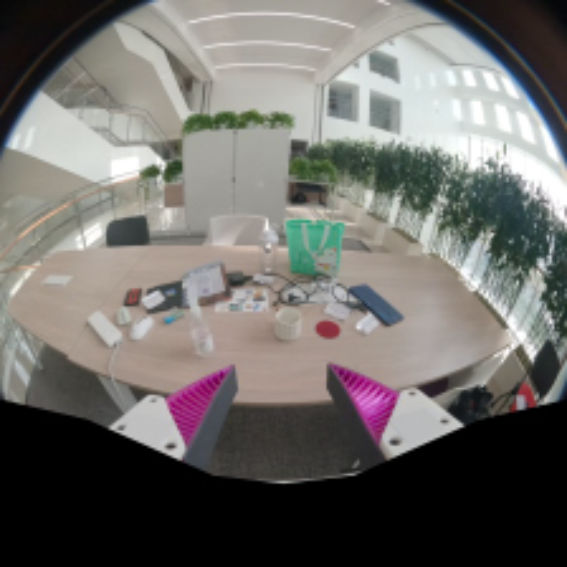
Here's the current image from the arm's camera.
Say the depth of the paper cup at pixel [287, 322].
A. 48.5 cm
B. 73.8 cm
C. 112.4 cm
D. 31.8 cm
B.
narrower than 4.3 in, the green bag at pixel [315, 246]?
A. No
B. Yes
A.
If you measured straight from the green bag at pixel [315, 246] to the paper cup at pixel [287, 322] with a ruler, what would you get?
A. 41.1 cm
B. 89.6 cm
A.
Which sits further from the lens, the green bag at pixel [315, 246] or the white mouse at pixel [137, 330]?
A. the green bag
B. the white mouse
A.
